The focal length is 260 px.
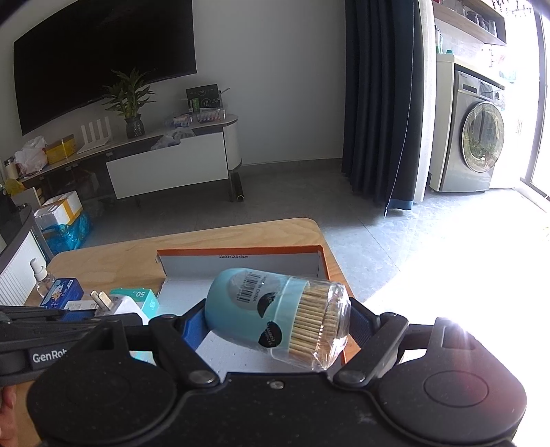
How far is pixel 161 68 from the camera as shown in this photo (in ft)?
3.482

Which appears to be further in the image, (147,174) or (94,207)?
(94,207)

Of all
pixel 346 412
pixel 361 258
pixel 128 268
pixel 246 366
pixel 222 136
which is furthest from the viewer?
pixel 222 136

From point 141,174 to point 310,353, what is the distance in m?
1.204

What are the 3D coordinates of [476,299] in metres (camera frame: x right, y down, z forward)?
(0.760, 0.220, 0.738)

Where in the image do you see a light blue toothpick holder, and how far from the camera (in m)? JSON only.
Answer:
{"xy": [254, 309], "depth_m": 0.106}

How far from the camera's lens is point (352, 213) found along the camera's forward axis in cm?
120.8

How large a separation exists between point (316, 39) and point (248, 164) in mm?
919

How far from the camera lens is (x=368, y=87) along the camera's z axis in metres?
1.019

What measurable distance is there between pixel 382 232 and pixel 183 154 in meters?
0.947

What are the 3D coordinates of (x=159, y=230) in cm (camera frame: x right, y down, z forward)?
(-57.1, -5.1, 116.3)

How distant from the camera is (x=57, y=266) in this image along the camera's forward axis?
0.382 m

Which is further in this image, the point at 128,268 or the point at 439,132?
the point at 439,132

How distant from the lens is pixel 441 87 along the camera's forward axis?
1.027 m

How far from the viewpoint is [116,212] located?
4.447 ft

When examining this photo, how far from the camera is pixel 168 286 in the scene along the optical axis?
333 mm

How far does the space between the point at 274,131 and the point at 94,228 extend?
1.231 meters

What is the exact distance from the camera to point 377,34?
0.811 meters
